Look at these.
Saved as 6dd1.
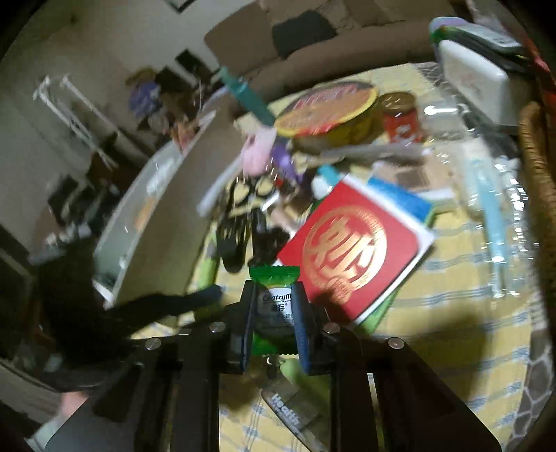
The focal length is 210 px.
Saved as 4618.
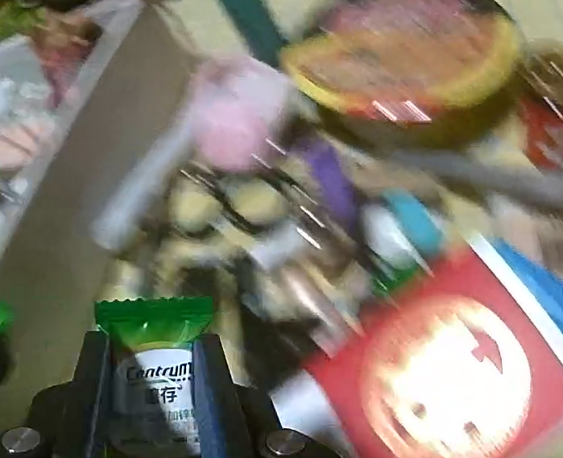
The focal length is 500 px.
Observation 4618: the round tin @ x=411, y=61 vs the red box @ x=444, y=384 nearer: red box
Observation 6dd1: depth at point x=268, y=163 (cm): 31.2
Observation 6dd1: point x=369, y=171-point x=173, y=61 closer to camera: point x=369, y=171
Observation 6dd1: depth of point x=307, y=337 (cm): 6.8
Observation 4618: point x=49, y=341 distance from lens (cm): 27.9
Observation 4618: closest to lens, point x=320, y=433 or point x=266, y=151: point x=320, y=433
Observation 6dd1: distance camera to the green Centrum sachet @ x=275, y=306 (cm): 10.8
